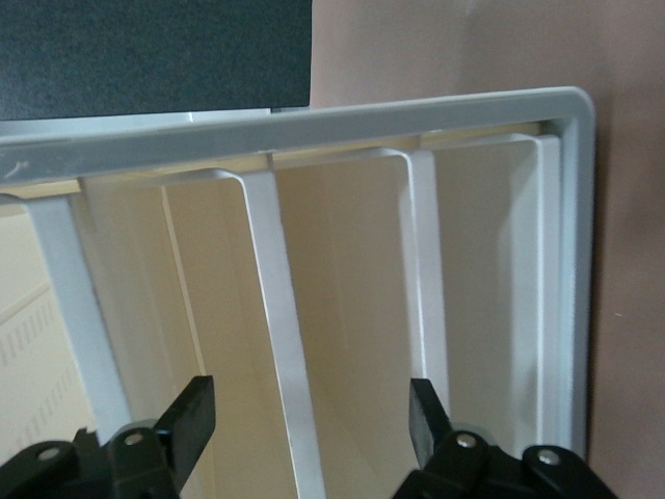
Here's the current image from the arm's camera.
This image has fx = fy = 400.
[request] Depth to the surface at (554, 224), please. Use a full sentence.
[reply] From the lens, the surface at (554, 224) is about 0.195 m away.
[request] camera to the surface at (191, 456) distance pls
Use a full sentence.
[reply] The surface at (191, 456) appears at a camera distance of 0.132 m.
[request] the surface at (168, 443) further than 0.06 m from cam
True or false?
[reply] true
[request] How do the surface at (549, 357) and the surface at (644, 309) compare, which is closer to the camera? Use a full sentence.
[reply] When the surface at (549, 357) and the surface at (644, 309) are compared by distance to the camera, the closer is the surface at (644, 309).
